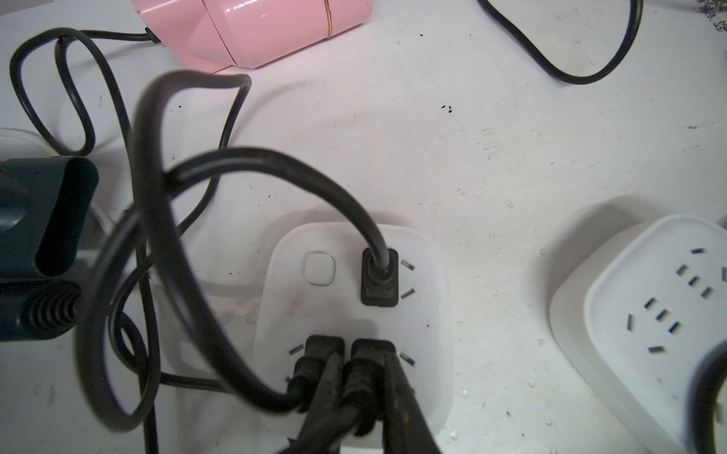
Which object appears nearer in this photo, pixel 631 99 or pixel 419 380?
pixel 419 380

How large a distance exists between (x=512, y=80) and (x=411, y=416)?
230 millimetres

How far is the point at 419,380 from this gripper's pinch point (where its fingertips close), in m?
0.038

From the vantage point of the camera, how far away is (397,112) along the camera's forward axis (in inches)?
7.78

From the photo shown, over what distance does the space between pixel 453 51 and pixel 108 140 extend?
289mm

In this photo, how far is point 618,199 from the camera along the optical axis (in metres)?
0.166

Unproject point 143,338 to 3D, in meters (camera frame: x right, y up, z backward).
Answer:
(-0.134, -0.067, -0.156)

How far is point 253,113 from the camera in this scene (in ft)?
0.672

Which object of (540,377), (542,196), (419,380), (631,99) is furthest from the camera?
(631,99)

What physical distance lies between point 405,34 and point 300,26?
92mm

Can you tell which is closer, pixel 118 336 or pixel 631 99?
pixel 118 336

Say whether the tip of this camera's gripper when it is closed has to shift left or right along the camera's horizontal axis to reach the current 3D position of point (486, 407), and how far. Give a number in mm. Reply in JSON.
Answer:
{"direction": "right", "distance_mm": 66}

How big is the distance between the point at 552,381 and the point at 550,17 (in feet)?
0.882

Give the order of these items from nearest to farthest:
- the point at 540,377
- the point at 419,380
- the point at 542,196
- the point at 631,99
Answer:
1. the point at 419,380
2. the point at 540,377
3. the point at 542,196
4. the point at 631,99

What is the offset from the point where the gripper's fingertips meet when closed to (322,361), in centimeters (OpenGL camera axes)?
(-1.6, 0.0, -0.4)

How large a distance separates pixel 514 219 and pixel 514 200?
0.043 ft

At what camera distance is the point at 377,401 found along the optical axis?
0.077m

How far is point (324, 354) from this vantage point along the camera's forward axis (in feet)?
0.343

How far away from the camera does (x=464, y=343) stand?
145mm

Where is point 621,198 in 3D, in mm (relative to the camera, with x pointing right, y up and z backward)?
(169, 14, -166)

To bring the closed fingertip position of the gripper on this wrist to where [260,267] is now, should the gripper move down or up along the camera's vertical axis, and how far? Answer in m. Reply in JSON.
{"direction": "up", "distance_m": 0.023}

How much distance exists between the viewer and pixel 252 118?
0.667 feet

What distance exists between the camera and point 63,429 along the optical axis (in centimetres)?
14.4

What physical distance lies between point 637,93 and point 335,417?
28.4 centimetres

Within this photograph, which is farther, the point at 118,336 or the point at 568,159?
the point at 568,159

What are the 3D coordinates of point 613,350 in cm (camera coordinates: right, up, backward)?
(11.4, -5.5, -11.5)

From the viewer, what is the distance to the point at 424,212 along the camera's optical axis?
0.560 ft
